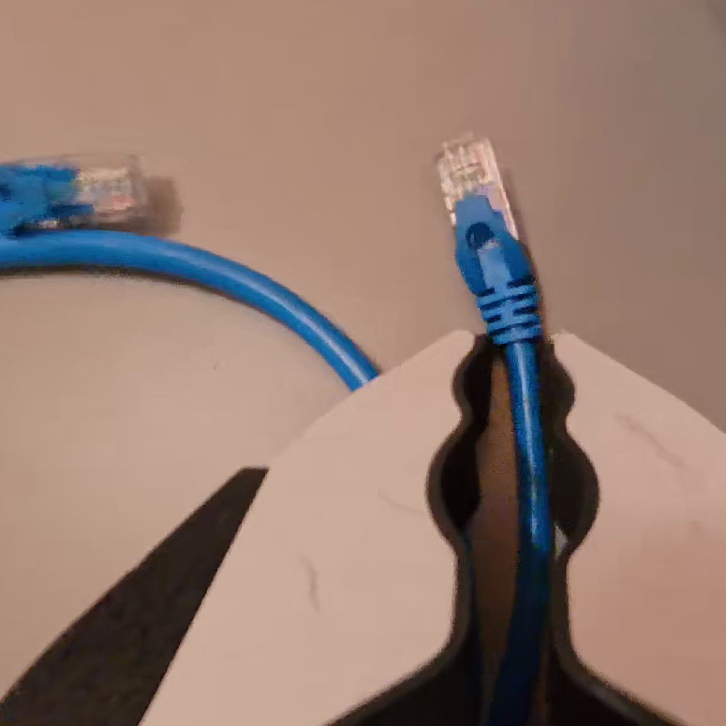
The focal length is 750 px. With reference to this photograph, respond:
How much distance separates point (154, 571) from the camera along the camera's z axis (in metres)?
0.085

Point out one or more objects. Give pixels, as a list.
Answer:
- blue round-jacketed ethernet cord (534, 481)
- clear plastic plug (469, 174)

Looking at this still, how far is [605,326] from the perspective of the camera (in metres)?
0.142

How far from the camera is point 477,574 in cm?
13.5

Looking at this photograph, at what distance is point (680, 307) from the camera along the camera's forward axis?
140mm

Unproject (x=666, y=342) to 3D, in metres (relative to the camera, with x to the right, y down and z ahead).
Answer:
(0.060, -0.004, 0.139)

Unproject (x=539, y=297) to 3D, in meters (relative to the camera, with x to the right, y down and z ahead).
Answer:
(0.035, -0.012, 0.141)

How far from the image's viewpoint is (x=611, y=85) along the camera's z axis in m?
0.153

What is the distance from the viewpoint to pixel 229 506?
0.092m

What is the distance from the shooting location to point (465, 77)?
6.25 inches

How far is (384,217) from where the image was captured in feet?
0.507
